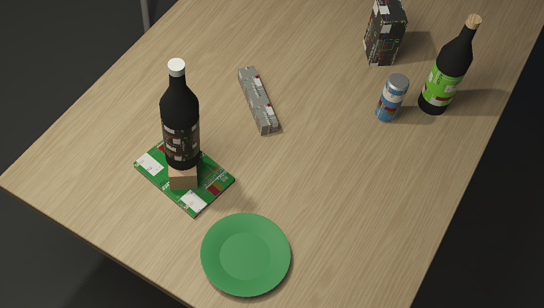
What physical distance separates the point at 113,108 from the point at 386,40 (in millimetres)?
696

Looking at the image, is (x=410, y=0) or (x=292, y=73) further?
(x=410, y=0)

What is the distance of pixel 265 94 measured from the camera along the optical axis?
147.8cm

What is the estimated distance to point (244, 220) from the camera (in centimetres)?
131.9

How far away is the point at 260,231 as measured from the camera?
131.4 centimetres

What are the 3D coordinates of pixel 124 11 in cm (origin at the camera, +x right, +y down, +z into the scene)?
(-66.9, -64.6, 274.5)

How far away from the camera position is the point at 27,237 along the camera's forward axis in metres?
2.12

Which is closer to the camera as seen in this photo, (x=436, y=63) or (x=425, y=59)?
(x=436, y=63)

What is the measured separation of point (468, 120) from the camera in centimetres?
153.8

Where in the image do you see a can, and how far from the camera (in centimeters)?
(392, 97), 142.8 centimeters

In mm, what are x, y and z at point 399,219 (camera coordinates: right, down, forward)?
(287, 147, 1369)

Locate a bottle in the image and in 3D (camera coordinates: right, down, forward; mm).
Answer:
(449,70), at (408, -193, 1397)

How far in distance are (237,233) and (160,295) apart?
85.8 centimetres

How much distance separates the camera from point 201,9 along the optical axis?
5.479 feet

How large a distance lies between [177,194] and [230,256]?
0.18m

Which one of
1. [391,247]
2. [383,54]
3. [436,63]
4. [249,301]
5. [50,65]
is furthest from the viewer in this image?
[50,65]

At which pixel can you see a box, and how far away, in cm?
[257,101], 146.5 cm

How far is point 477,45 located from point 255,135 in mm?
699

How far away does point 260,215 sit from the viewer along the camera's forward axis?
4.339 ft

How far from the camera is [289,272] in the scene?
127.8cm
